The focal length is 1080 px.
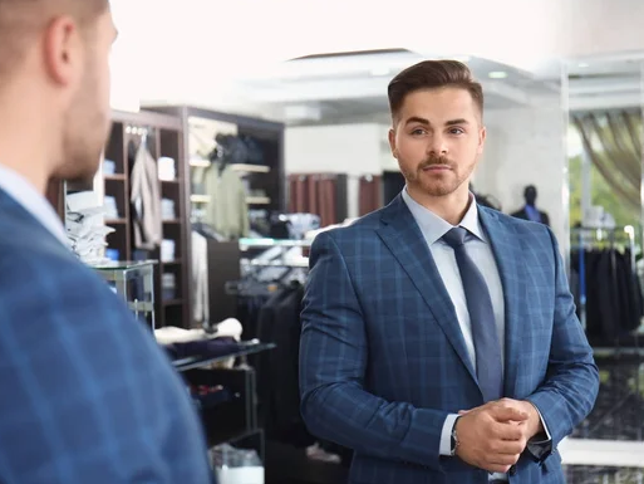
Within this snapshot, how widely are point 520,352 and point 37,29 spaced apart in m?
1.30

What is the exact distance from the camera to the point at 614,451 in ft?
23.9

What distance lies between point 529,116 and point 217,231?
399cm

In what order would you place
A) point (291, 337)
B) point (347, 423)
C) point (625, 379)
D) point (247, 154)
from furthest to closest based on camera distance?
point (247, 154) > point (625, 379) > point (291, 337) > point (347, 423)

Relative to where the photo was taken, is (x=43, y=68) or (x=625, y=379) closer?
(x=43, y=68)

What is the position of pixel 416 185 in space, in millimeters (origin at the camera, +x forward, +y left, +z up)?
(1996, -174, 104)

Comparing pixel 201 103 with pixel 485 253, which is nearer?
pixel 485 253

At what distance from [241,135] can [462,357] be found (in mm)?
10450

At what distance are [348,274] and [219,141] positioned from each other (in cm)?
989

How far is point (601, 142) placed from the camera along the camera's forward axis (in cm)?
745

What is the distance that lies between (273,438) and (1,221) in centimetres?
569

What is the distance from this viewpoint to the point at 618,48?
7.39 meters

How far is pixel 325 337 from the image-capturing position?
188cm

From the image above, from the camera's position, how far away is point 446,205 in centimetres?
200

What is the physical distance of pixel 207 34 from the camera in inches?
335

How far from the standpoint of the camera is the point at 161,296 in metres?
10.2

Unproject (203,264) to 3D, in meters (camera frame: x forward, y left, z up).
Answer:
(10.83, 1.18, -0.23)

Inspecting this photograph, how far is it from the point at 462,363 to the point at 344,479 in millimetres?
4148

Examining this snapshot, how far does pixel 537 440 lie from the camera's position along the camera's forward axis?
184 cm

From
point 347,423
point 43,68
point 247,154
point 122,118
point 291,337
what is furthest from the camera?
point 247,154

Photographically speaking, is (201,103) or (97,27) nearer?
(97,27)

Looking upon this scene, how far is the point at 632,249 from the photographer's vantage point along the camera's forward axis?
7530 mm

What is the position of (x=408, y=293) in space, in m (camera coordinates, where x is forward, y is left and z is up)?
(1.87, -0.15, -0.09)
